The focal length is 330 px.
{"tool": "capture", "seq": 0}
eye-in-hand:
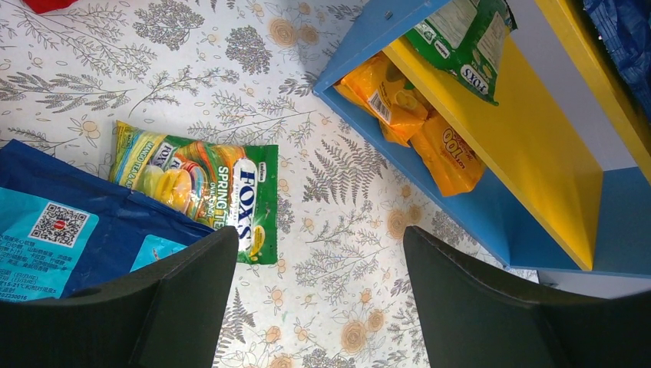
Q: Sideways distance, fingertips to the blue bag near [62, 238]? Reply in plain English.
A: In the left-right direction, the blue bag near [62, 238] is displaced from the claw by 19.9 centimetres to the left.
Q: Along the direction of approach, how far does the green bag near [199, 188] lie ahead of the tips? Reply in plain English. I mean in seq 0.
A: Ignoring sideways offset, the green bag near [199, 188] is ahead of the fingertips along the approach axis by 12.5 centimetres.
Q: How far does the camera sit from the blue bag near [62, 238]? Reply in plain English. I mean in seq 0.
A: The range from the camera to the blue bag near [62, 238] is 24.8 centimetres.
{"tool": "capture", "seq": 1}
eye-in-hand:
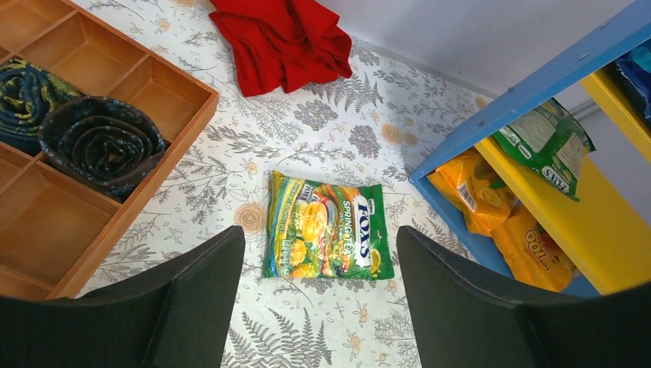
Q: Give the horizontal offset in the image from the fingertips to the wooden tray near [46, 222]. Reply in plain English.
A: The left/right gap between the gripper fingers and the wooden tray near [46, 222] measures 27.0 centimetres to the left.
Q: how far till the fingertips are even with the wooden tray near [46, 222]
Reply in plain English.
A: In the pointing direction, the distance still to close between the jaws and the wooden tray near [46, 222] is 9.5 centimetres.
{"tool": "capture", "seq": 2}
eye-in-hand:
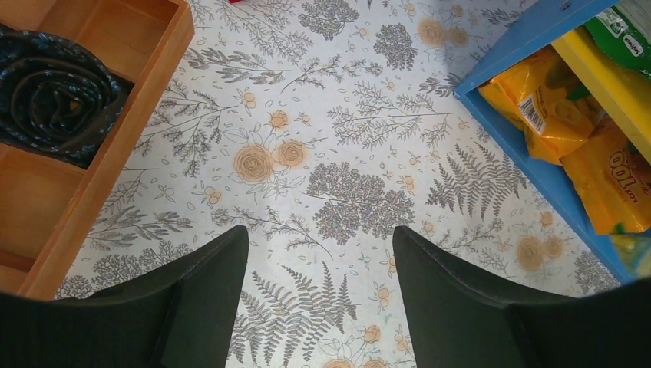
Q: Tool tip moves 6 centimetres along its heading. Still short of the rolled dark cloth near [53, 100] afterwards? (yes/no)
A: yes
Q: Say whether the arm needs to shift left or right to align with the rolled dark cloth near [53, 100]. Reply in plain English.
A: The lateral correction needed for the rolled dark cloth near [53, 100] is to the left.
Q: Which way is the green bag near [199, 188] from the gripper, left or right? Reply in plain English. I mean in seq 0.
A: In the photo, the green bag near [199, 188] is found to the left of the gripper.
